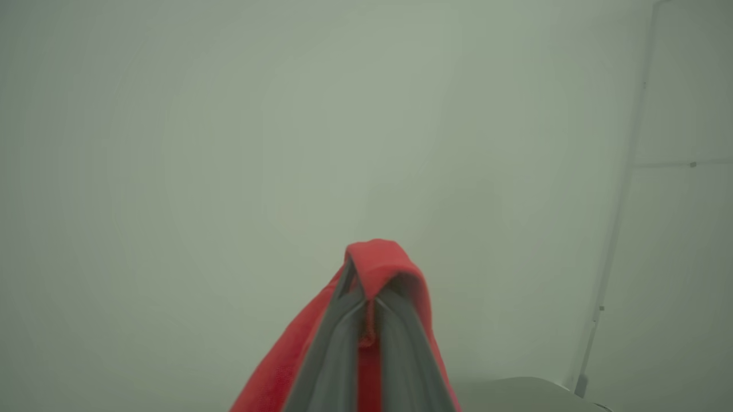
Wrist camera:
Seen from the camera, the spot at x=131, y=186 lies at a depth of 53.0 centimeters.
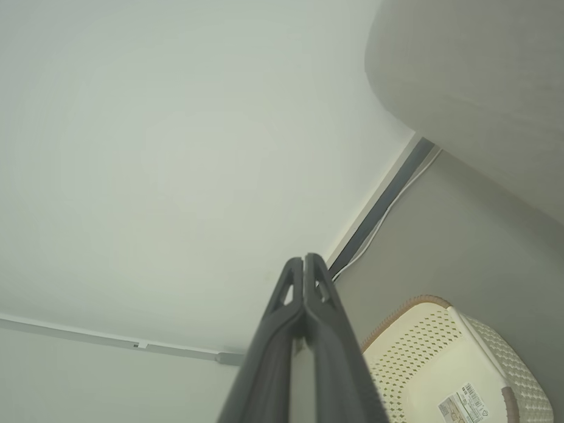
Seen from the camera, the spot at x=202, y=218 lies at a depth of 80.5 centimeters.
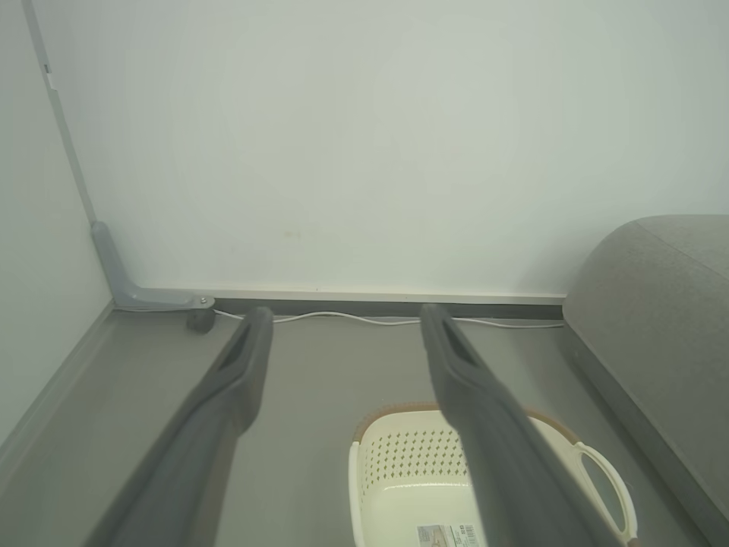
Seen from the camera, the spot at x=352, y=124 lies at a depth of 68.4 centimeters.
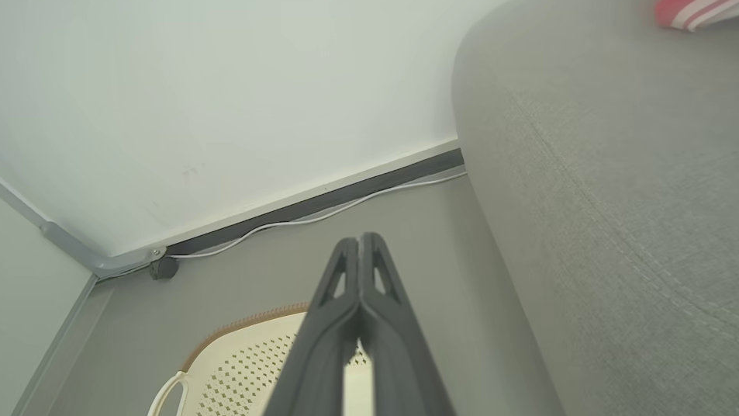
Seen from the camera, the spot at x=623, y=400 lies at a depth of 22.0 centimeters.
